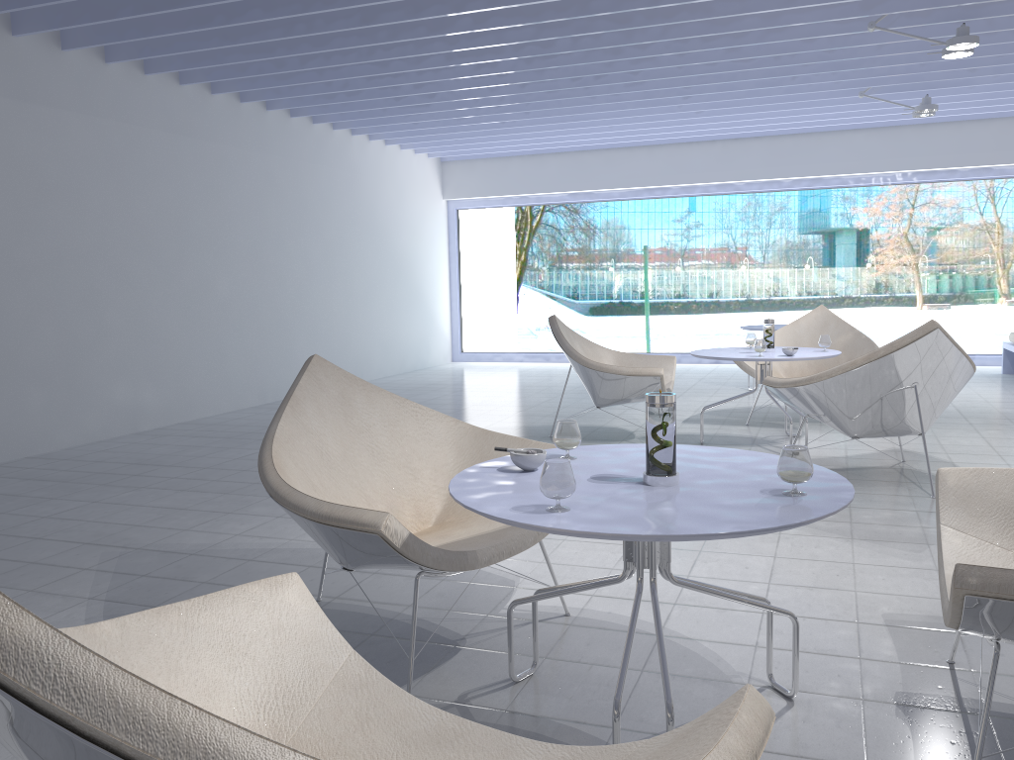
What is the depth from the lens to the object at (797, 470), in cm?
168.9
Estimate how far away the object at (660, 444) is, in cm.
180.5
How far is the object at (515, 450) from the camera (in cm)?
197.8
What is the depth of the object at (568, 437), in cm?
208.4
